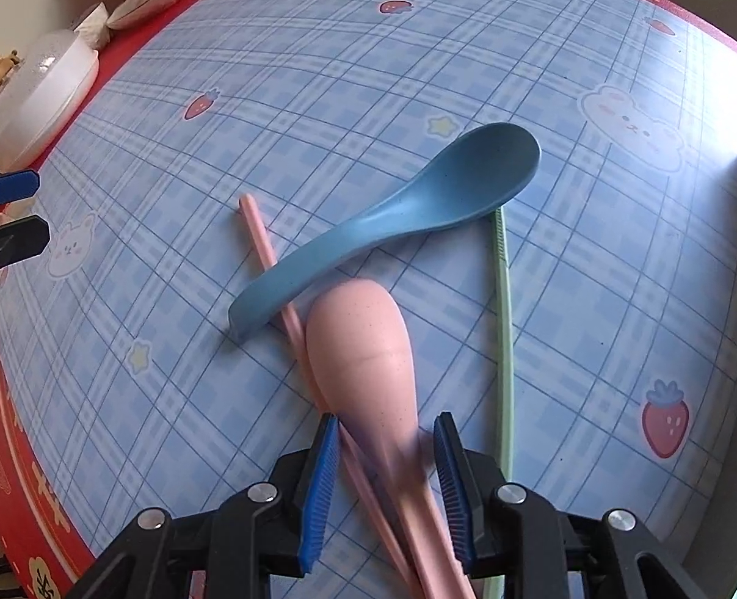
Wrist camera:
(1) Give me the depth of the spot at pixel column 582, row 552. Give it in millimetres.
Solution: 58mm.
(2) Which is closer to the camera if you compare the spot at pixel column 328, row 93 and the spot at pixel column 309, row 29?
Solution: Pretty sure it's the spot at pixel column 328, row 93.
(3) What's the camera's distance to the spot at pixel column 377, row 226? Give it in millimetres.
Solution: It's about 140mm away.
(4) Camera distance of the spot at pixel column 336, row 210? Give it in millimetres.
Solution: I'd estimate 166mm.
